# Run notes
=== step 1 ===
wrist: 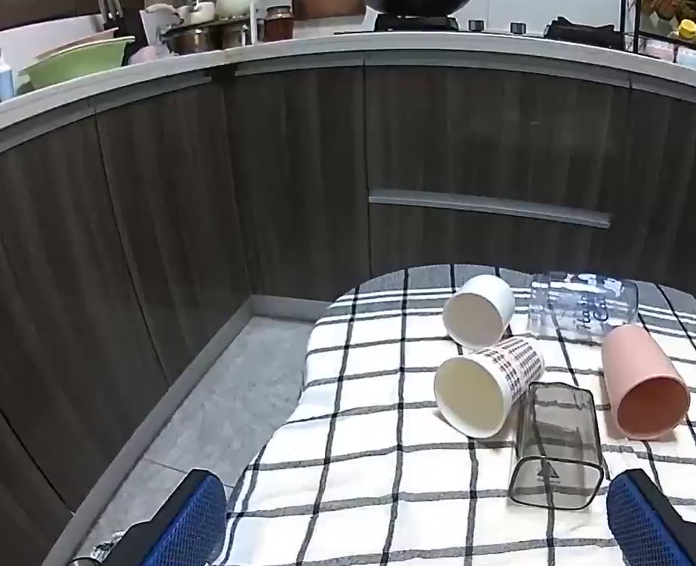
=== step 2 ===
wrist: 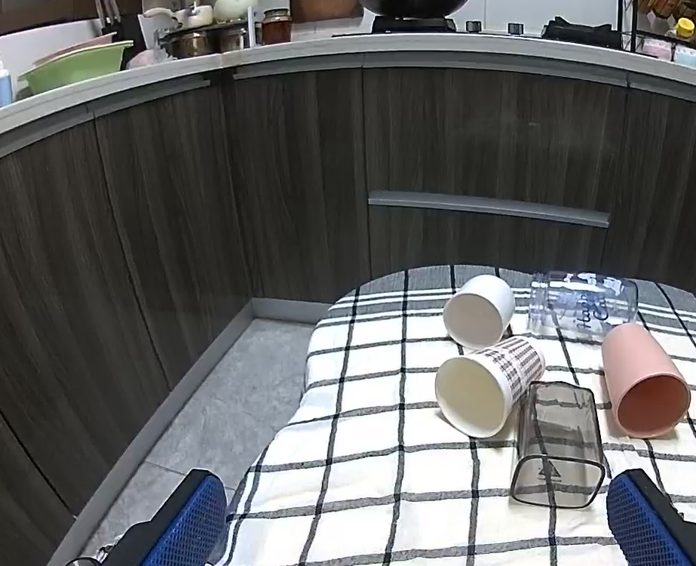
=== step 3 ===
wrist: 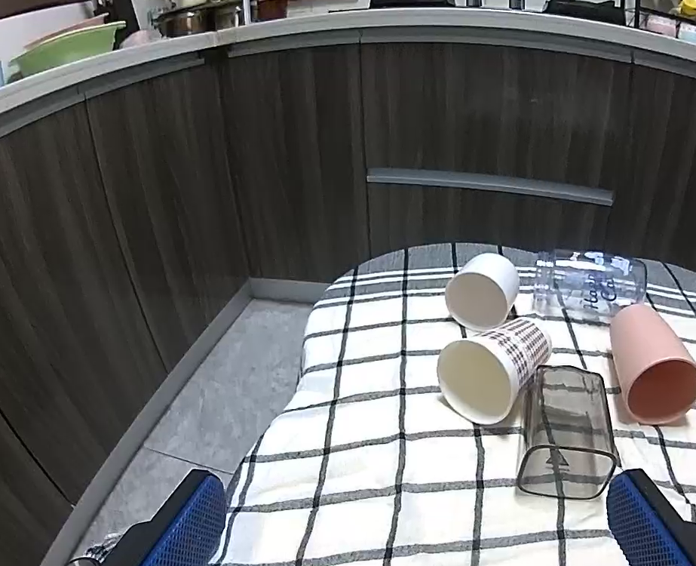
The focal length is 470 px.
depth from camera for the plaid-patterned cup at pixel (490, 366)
About 33.6 cm.
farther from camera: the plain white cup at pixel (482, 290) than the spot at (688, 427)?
Yep.
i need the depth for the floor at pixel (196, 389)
About 115.4 cm.
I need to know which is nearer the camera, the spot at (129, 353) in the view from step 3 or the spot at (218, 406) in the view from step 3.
The spot at (129, 353) in the view from step 3.
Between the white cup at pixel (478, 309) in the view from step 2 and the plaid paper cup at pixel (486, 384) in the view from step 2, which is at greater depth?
The white cup.
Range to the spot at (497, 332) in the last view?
About 36.3 cm.
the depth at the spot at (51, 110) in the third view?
About 64.7 cm.
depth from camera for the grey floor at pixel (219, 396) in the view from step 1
About 117.7 cm.
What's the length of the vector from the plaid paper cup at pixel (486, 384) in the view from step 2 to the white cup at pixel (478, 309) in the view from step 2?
About 12.6 cm.
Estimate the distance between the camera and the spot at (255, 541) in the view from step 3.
About 28.0 cm.
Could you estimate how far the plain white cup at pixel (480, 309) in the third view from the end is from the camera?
About 46.1 cm.
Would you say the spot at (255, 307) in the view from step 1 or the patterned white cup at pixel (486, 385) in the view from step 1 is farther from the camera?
The spot at (255, 307) in the view from step 1.
